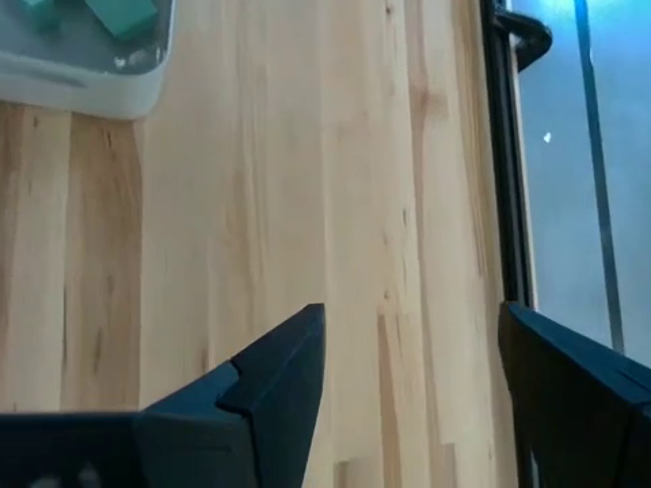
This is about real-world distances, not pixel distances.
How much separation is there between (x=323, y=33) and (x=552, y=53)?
1.74 m

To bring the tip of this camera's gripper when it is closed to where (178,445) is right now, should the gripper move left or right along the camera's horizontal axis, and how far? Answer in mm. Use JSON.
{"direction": "left", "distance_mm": 37}

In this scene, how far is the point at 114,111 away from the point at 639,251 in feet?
6.87

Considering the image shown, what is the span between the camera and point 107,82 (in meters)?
0.26

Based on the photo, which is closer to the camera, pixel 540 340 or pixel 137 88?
pixel 540 340

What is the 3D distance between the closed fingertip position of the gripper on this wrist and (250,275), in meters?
0.25

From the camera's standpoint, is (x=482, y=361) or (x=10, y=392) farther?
(x=482, y=361)

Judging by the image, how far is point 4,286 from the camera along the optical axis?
0.29m

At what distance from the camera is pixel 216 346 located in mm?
329

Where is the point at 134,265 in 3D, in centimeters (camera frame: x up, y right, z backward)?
(-1.5, -13.0, -31.9)

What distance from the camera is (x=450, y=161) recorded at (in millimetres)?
419

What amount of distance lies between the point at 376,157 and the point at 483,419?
26.2 centimetres

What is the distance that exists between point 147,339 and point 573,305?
5.497 feet

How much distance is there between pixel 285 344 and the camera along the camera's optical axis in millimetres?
83

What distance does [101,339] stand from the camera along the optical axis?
1.006 feet

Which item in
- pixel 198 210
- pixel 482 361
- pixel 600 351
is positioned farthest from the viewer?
pixel 482 361

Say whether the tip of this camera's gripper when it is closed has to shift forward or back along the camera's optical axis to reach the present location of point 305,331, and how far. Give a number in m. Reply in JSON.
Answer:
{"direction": "back", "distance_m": 0.018}

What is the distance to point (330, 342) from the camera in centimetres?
35.8

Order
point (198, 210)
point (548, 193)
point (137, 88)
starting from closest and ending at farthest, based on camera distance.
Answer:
point (137, 88), point (198, 210), point (548, 193)

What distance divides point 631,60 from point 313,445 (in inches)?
92.64

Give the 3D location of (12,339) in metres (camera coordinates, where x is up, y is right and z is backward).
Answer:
(-0.059, -0.191, -0.292)

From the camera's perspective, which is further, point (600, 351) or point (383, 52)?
point (383, 52)

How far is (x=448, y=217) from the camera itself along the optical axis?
1.345 ft

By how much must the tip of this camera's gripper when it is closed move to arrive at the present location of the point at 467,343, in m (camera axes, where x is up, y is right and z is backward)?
(-0.075, 0.110, -0.293)

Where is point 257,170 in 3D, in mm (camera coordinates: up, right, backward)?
(58, -53, -356)

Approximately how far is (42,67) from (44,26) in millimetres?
96

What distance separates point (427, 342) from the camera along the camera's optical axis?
38.7cm
